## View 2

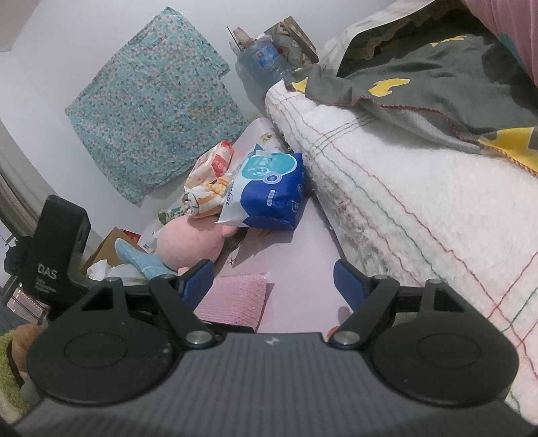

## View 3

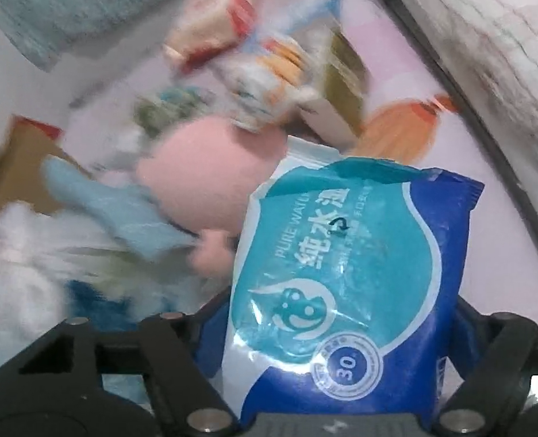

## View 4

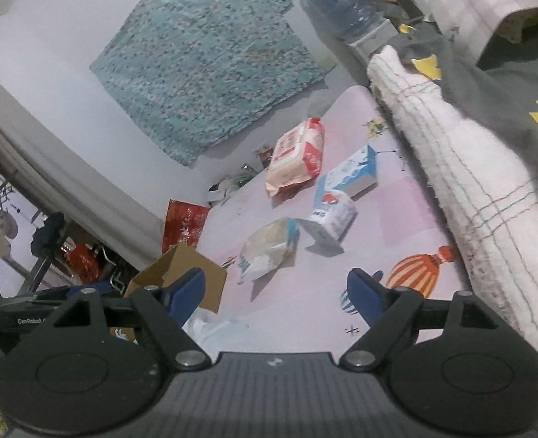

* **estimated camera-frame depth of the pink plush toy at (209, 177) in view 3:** 0.252 metres
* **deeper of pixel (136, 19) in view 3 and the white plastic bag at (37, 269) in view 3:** pixel (136, 19) in view 3
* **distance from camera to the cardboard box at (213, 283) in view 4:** 0.550 metres
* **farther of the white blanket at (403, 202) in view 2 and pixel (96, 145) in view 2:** pixel (96, 145) in view 2
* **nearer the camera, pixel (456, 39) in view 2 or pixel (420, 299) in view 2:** pixel (420, 299) in view 2
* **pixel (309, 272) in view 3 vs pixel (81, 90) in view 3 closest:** pixel (309, 272) in view 3
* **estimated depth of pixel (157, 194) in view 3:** 0.276 metres
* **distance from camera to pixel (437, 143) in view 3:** 0.251 metres
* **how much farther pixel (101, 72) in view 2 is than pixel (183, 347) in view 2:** 1.350 metres
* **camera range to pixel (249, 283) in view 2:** 0.221 metres
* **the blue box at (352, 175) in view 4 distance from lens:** 0.398 metres
